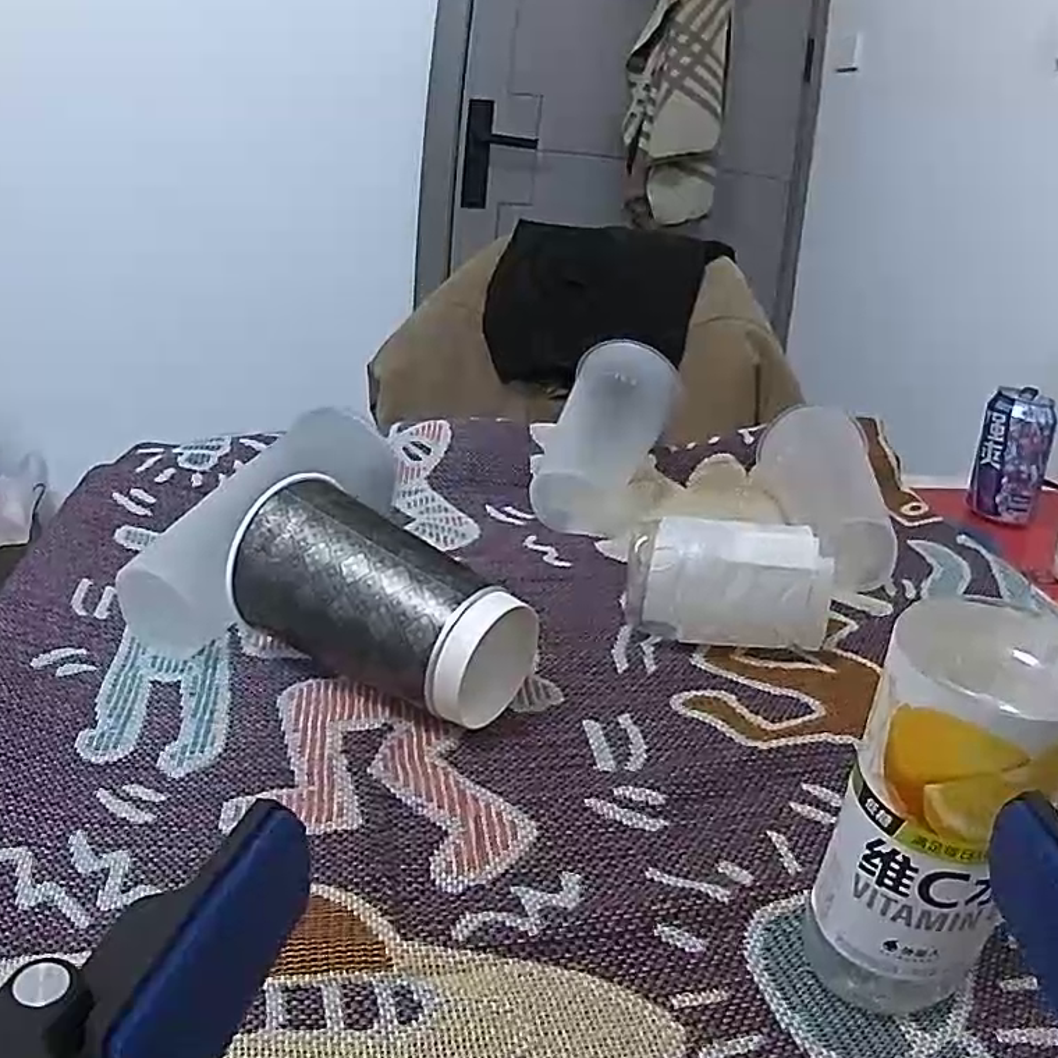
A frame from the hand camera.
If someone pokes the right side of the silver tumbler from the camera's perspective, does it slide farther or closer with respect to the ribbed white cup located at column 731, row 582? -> farther
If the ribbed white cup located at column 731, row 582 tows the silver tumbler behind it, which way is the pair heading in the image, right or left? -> right
